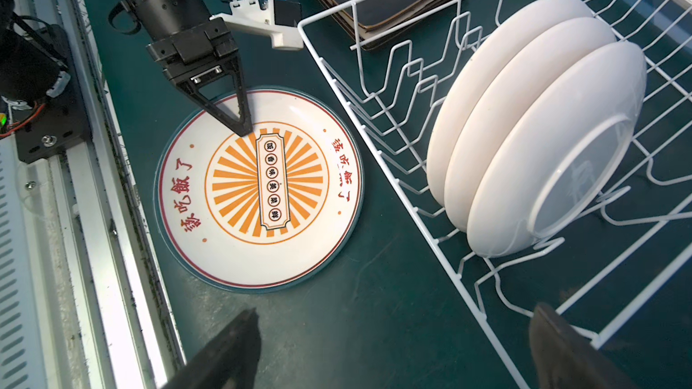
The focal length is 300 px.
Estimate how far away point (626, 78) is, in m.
0.212
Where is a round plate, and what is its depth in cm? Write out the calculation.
Position in the image: (258, 199)
Edge pixels: (166, 233), (357, 149)
Size in pixels = sqrt((357 - 166)^2 + (233 - 149)^2) = 209 px
True size: about 21.7 cm
Depth = focal length * true size / size in pixels = 300 * 21.7 / 209 = 31.1 cm
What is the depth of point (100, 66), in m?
0.418
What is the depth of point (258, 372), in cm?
27.9
